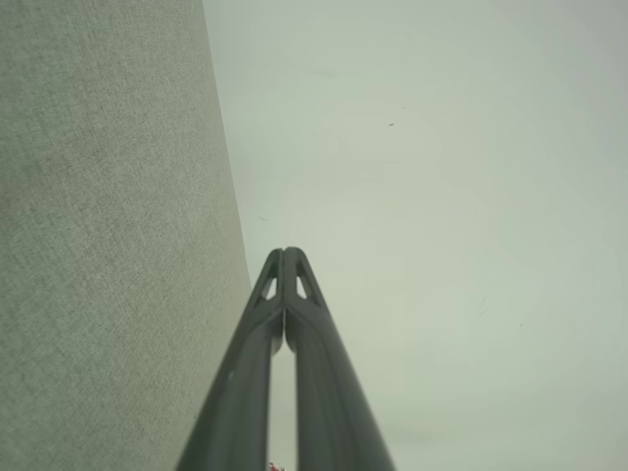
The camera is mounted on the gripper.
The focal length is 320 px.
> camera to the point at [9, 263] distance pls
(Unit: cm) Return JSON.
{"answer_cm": 12.7}
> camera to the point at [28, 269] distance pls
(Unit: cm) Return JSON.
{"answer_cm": 13.7}
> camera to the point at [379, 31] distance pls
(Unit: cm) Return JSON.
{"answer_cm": 44.7}
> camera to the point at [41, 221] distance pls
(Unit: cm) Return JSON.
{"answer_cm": 14.5}
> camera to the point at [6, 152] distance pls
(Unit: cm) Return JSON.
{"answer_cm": 12.8}
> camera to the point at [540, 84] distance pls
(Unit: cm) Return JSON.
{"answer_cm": 47.0}
